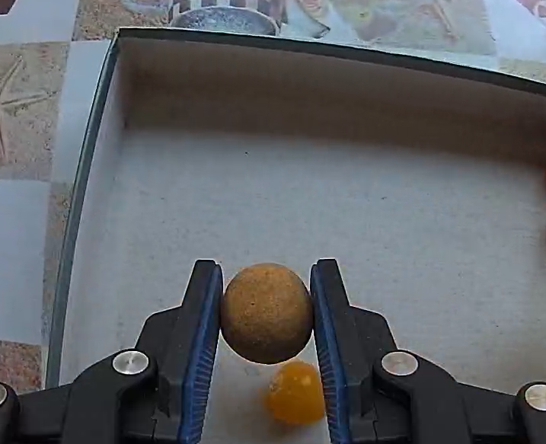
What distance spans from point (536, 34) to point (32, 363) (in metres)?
0.278

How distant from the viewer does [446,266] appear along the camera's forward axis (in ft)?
0.572

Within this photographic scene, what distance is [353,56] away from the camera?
157 millimetres

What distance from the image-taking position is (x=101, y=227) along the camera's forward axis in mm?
164

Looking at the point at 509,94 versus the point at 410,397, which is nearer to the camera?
the point at 410,397

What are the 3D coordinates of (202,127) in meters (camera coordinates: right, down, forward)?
(-0.027, -0.036, 0.177)

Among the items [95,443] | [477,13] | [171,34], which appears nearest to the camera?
[95,443]

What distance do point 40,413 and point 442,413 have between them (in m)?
0.068

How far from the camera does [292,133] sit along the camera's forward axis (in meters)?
0.179

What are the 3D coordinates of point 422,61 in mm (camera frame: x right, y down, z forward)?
(54, -56, 155)

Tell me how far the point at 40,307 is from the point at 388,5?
0.198 metres

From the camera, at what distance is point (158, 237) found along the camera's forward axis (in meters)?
0.168

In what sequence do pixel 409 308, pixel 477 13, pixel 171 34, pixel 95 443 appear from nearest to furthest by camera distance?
pixel 95 443, pixel 171 34, pixel 409 308, pixel 477 13

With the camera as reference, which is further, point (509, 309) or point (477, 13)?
point (477, 13)

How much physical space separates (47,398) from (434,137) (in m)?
0.167

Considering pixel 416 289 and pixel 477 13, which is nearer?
pixel 416 289

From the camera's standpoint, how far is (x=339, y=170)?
0.584 feet

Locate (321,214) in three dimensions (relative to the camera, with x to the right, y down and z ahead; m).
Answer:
(0.018, -0.003, 0.174)

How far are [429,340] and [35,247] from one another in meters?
0.154

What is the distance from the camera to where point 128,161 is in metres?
0.173

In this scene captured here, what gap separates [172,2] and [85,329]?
0.141m

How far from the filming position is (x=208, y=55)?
0.159 m

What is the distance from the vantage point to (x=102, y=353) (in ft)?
0.521
